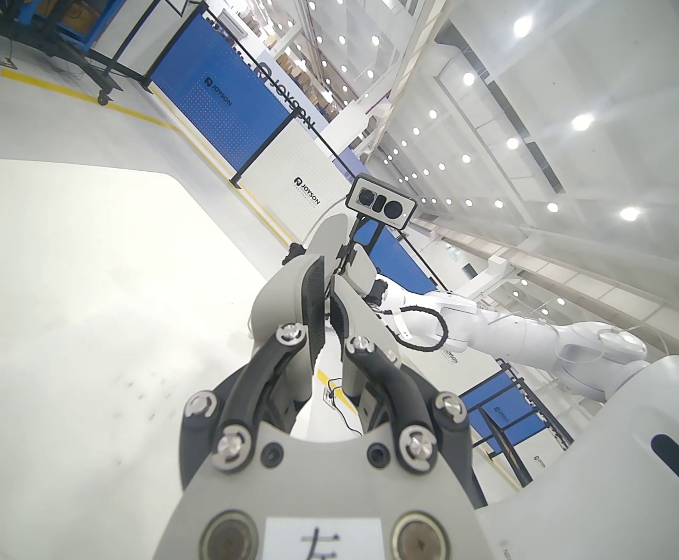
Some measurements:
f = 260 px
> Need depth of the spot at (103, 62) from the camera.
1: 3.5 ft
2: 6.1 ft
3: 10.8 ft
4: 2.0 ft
2
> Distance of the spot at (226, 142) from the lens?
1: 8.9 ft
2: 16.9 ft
1
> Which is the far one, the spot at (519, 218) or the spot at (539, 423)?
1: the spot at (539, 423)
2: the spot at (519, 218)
2
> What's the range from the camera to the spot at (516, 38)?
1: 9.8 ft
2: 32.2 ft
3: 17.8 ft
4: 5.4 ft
1
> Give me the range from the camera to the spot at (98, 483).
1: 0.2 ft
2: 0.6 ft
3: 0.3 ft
2
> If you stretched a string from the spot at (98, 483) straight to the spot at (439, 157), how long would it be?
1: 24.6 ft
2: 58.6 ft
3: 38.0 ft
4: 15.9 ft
1
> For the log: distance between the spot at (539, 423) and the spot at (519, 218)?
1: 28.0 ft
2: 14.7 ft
2
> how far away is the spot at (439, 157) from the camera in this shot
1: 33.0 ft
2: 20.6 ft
2
